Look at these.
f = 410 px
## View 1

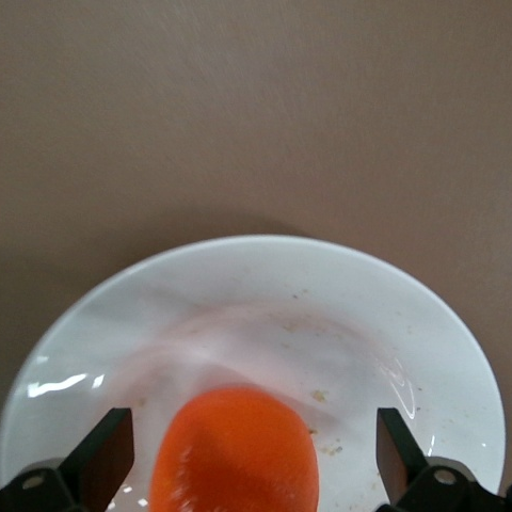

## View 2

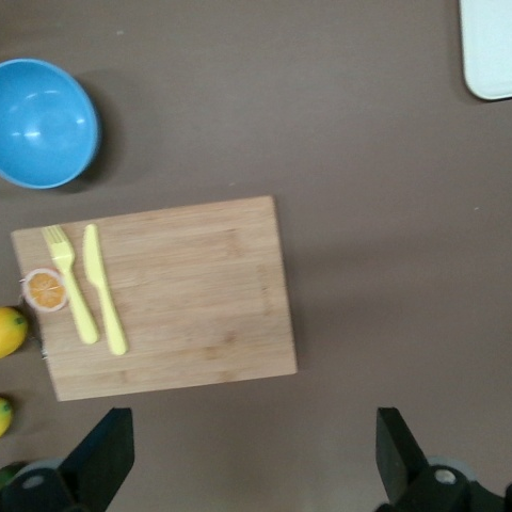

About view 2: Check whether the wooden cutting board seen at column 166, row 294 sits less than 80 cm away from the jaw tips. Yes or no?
Yes
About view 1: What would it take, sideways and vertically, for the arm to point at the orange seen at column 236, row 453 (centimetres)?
Left by 0.8 cm and down by 1.6 cm
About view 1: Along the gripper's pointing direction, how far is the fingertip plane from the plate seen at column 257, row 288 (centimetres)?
Around 2.1 cm
